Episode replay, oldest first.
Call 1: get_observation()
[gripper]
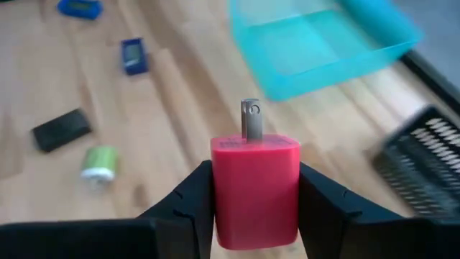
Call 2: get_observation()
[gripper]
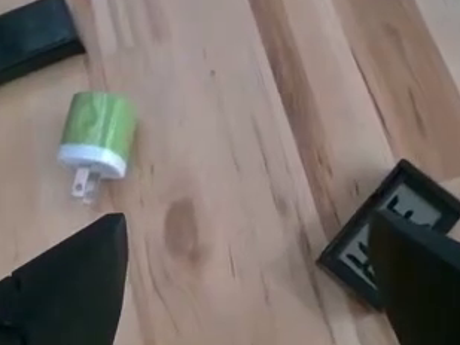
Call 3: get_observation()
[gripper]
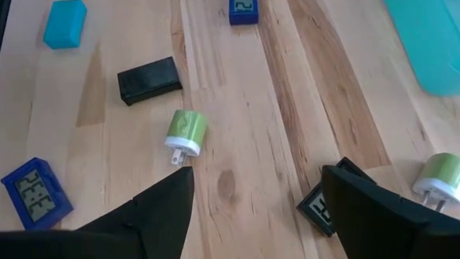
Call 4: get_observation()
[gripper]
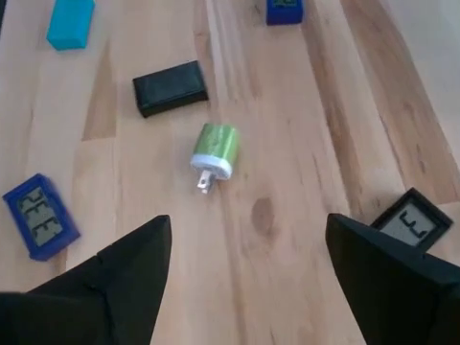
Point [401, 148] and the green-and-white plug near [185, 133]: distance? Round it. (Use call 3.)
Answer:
The distance is about 0.20 m.
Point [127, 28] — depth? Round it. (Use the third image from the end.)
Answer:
The camera is 0.27 m from point [127, 28].
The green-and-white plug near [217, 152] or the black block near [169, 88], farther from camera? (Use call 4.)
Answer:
The more distant is the black block.
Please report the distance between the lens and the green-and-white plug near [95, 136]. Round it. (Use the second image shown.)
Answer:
The camera is 0.22 m from the green-and-white plug near [95, 136].
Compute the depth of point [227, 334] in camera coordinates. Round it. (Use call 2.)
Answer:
Depth: 0.22 m.
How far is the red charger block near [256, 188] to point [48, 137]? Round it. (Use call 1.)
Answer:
Somewhere around 0.32 m.
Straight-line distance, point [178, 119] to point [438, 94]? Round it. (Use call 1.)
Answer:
0.42 m
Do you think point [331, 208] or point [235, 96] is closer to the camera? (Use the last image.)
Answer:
It's point [331, 208].
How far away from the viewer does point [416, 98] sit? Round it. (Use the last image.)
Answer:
0.26 m.
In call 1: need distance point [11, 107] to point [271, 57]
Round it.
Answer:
Close to 0.39 m.
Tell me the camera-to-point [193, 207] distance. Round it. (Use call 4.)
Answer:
That's 0.25 m.
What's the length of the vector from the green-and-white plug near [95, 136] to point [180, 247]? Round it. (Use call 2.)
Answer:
I'd say 0.07 m.
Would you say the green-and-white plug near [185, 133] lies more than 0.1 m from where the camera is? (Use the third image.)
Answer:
yep
